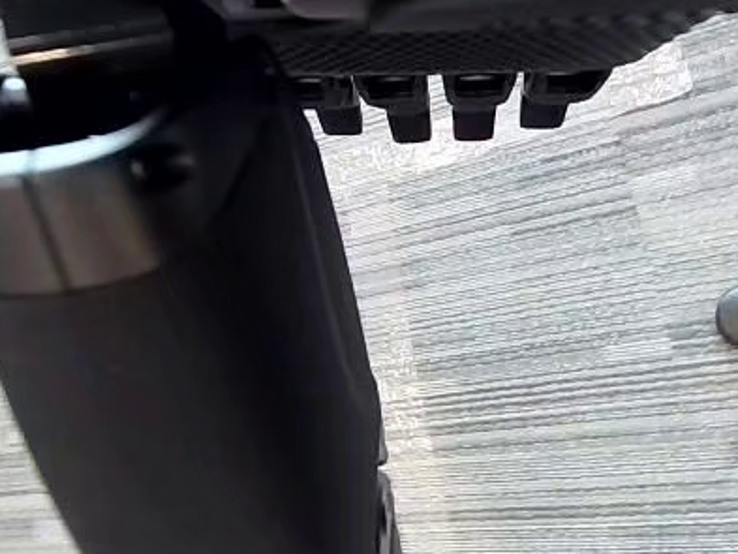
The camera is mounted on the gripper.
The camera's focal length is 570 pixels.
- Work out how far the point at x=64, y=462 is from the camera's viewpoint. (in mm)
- I'd estimate 60 mm.
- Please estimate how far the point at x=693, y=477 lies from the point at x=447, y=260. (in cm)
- Around 31.4 cm, point to point.
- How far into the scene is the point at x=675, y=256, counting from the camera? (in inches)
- Estimated at 20.9 in.
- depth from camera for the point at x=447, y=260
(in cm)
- The depth is 63.7 cm.
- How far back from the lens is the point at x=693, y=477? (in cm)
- 53.0 cm from the camera.
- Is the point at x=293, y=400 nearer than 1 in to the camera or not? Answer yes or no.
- no
